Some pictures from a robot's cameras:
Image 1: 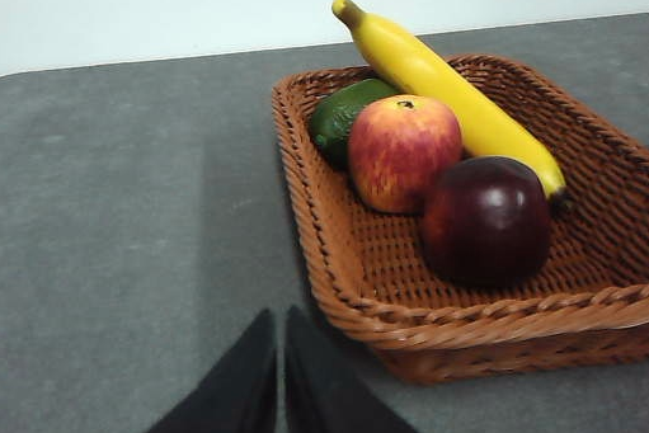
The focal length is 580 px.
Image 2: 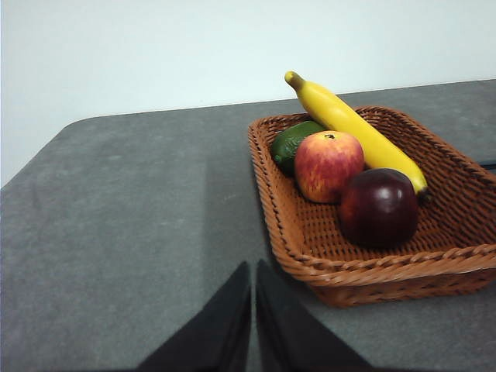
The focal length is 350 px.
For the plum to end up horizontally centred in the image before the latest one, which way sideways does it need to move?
left
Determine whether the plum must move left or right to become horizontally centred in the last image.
left
